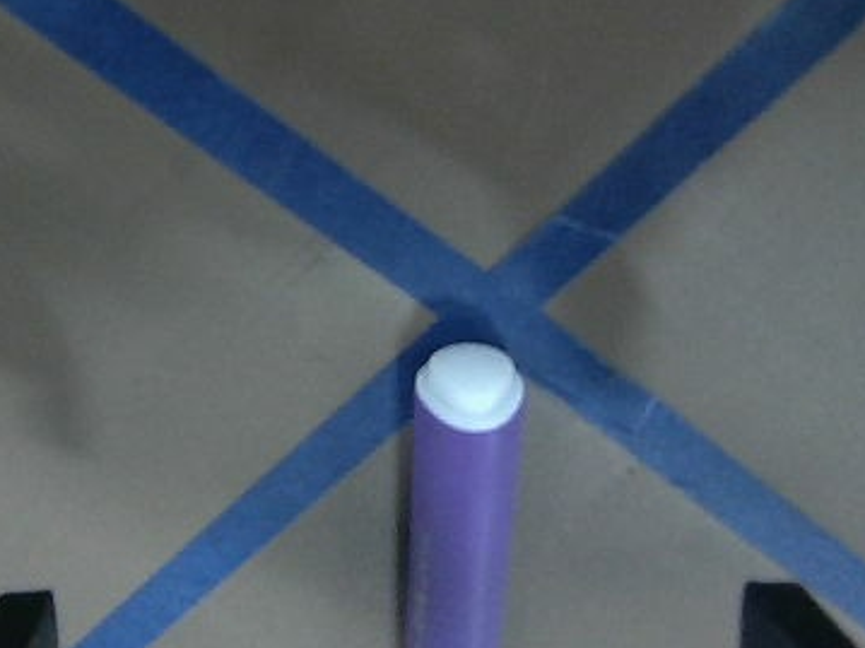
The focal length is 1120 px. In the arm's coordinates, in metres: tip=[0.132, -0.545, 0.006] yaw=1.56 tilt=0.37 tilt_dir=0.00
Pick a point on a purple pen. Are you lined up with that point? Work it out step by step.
Purple pen: at (468, 434)
Going straight down, the gripper lands at: (382, 501)
Error right in the image: about 0.011 m
Error up in the image: about 0.026 m
Image right, in the arm's axes = (cos(yaw), sin(yaw)) = (cos(1.56), sin(1.56)) = (0.011, 1.000)
Image up, in the arm's axes = (-sin(yaw), cos(yaw)) = (-1.000, 0.011)
Move = error right * image right + error up * image up = 0.011 * (0.011, 1.000) + 0.026 * (-1.000, 0.011) = (-0.026, 0.011) m
Target = tip + move = (0.132, -0.545) + (-0.026, 0.011) = (0.106, -0.534) m
Length of the move = sqrt((-0.026)^2 + 0.011^2) = 0.028 m
Lined up (within 0.02 m)? 0.028 >= 0.02, so no
